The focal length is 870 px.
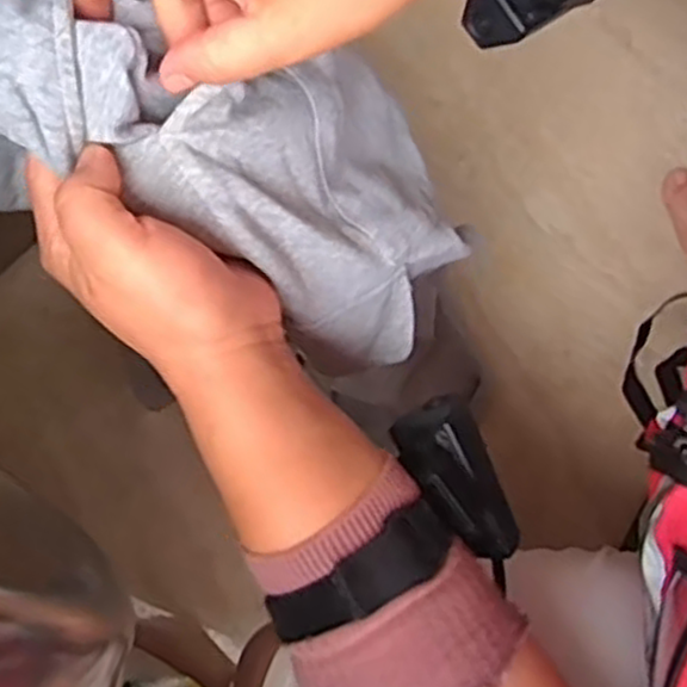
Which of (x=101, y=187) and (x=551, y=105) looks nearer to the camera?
(x=101, y=187)

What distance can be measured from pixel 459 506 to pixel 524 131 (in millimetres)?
491

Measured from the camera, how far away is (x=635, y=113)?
2.568ft

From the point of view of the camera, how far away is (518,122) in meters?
0.77

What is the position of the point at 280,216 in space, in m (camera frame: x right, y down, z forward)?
(-0.027, -0.054, 0.368)

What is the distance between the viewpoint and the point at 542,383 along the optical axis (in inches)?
29.60

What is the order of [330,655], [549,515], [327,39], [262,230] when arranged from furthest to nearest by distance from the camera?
1. [549,515]
2. [262,230]
3. [330,655]
4. [327,39]

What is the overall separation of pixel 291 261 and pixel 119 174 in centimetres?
8.6

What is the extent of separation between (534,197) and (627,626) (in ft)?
1.38

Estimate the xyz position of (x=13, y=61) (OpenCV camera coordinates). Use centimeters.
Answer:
(-11.9, -10.1, 30.4)

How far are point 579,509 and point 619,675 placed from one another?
321mm

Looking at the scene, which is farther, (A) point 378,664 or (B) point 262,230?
(B) point 262,230

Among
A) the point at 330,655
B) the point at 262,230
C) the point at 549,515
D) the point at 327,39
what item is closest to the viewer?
the point at 327,39

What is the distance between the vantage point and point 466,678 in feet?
1.06

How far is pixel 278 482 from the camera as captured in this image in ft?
1.07

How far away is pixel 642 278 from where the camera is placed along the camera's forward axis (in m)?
0.76

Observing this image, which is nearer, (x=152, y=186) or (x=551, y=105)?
(x=152, y=186)

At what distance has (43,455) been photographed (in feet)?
2.39

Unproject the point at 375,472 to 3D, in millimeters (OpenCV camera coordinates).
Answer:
(12, 50, 347)

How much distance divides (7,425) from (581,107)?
0.57 m

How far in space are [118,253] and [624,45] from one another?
2.049 ft

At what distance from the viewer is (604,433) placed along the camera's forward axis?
2.454 feet

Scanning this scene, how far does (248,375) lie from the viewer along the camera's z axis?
12.91 inches
